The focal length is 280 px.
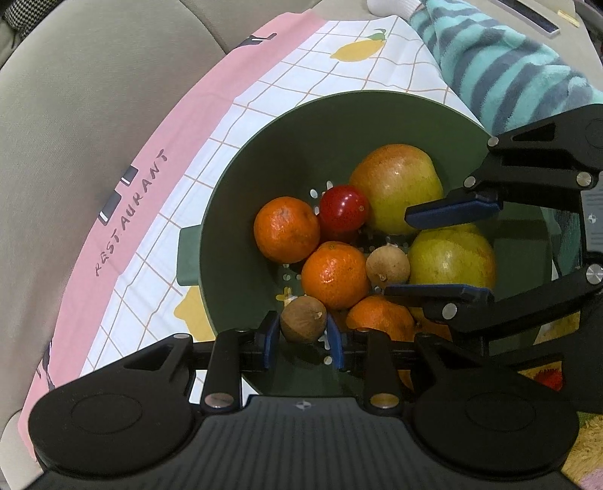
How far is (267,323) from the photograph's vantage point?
5.23 inches

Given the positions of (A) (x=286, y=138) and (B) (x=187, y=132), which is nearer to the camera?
(A) (x=286, y=138)

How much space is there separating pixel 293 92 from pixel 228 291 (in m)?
0.236

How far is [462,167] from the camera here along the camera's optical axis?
6.43 inches

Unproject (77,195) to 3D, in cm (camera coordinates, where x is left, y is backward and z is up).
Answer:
(29.5, -27.5, 7.5)

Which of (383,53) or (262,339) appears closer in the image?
(262,339)

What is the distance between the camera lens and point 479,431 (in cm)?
4.0

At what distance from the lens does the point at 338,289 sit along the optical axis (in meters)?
0.163

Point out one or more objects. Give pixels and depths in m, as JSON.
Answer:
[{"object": "green colander bowl", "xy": [264, 151], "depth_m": 0.164}, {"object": "red fruit", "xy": [344, 208], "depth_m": 0.162}, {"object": "small brown fruit", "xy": [303, 319], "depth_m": 0.147}, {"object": "checked cloth", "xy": [158, 241], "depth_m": 0.250}]

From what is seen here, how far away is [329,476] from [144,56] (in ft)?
1.428

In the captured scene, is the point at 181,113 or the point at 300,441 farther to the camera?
the point at 181,113

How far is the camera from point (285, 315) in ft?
0.494

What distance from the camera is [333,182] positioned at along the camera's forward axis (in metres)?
0.218

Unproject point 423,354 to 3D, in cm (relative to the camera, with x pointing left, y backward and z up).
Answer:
(-4.0, -8.3, -3.4)

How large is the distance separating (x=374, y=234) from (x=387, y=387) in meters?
0.141

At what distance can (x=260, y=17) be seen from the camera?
0.340 m

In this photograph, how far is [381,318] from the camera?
15.6 centimetres

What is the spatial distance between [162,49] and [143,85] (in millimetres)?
59
